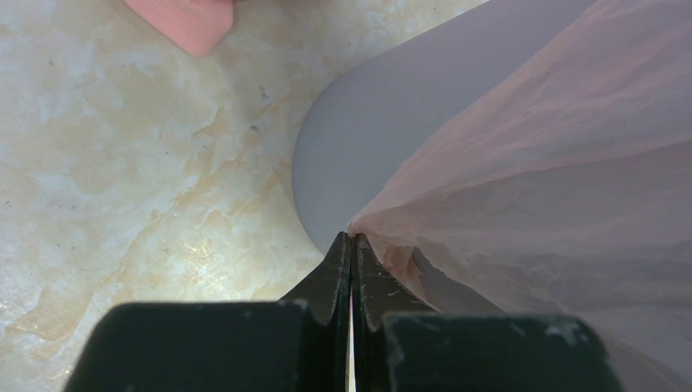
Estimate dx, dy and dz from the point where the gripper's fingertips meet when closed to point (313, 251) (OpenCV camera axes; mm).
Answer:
(-31, 26, 142)

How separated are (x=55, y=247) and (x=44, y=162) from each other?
0.049m

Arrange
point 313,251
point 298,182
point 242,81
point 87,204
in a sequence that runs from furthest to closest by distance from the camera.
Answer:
point 313,251 → point 298,182 → point 242,81 → point 87,204

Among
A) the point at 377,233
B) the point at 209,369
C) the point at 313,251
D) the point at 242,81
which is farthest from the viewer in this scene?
the point at 313,251

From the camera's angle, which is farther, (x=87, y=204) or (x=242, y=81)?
(x=242, y=81)

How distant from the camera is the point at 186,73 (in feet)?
0.740

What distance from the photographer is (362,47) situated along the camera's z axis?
28.9 centimetres

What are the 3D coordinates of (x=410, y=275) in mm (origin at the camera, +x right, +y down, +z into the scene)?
(26, 35, 156)

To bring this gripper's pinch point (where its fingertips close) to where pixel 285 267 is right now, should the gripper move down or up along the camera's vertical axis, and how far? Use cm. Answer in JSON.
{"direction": "down", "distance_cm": 3.7}

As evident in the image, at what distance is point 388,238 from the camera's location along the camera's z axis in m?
0.148

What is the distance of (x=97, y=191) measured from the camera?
210mm

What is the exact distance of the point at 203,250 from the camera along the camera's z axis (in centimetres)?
24.6

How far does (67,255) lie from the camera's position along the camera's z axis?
0.206m

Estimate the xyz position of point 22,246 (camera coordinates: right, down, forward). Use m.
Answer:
(-0.185, 0.028, 0.195)

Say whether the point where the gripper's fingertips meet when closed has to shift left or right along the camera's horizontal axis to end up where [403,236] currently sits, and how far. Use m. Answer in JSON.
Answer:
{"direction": "right", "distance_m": 0.022}

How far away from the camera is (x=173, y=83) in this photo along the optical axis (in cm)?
22.3

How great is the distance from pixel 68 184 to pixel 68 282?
0.193 ft

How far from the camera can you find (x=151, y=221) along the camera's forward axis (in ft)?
0.744

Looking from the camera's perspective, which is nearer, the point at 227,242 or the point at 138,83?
the point at 138,83

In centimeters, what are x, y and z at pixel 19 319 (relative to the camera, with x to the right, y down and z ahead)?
(-19.0, 7.0, 19.9)

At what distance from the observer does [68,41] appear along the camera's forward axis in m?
0.193

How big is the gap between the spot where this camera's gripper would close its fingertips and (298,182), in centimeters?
13.0

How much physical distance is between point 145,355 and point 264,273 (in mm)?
249

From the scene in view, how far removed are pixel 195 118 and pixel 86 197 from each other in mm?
80

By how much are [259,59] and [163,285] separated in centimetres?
16.9

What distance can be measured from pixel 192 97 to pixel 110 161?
63 millimetres

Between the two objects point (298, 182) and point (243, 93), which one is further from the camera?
point (298, 182)
